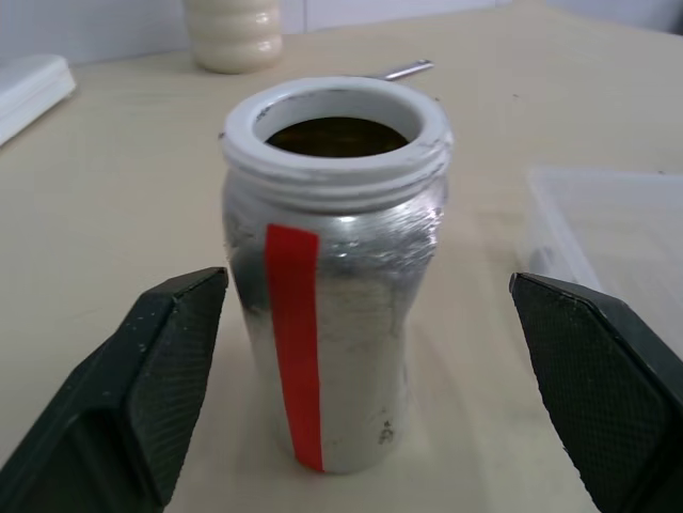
(1) Tell me if the jar would slide into a 20 mm opening without touching the sides. Answer yes or no.
Solution: No
(2) How far off is the jar from whoever took this picture? No need to be exact.
Solution: 78 mm, roughly.
